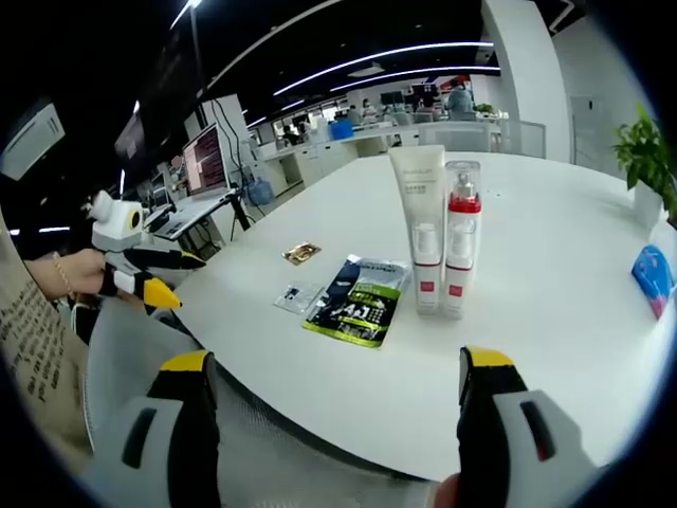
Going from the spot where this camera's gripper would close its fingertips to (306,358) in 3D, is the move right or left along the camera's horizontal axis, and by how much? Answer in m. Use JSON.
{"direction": "left", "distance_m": 0.048}

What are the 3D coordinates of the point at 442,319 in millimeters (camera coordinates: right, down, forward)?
(129, 80, 240)

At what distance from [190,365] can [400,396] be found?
0.19m

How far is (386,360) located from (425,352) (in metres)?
0.04

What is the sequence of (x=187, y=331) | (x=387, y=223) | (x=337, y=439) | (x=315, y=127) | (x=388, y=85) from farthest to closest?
(x=388, y=85)
(x=315, y=127)
(x=387, y=223)
(x=187, y=331)
(x=337, y=439)

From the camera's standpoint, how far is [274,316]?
1.065 ft

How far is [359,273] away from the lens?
353 mm

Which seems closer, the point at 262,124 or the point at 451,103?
the point at 451,103

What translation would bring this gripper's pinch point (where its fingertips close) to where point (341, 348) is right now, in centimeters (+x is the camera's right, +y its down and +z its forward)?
(-0.6, 5.9, 12.2)

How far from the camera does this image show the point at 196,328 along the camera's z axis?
34.1 cm

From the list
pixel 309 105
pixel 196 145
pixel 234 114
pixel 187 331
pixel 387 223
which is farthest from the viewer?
pixel 309 105

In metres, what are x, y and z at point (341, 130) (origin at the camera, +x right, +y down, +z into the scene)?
(0.061, -1.617, 2.619)

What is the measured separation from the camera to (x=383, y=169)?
0.86 meters

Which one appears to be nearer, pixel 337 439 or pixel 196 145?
pixel 337 439

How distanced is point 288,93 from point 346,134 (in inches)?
123.09

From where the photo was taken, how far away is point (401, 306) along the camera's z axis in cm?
27.9

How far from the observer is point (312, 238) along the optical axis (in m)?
0.51

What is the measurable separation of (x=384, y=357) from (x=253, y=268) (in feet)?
1.15

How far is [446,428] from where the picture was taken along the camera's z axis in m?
0.14

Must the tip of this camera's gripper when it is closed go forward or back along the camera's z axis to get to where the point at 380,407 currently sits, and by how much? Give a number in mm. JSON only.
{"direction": "forward", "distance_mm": 48}

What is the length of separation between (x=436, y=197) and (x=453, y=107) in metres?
3.86

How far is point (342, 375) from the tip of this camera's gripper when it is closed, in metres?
0.12

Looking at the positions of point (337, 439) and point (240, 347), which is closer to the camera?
point (337, 439)

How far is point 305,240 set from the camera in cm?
50.8

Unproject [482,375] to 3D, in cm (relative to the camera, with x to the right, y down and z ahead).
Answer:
(6.2, 5.2, 6.9)

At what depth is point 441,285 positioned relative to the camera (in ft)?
0.71

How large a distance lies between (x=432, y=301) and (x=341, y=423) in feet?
0.54
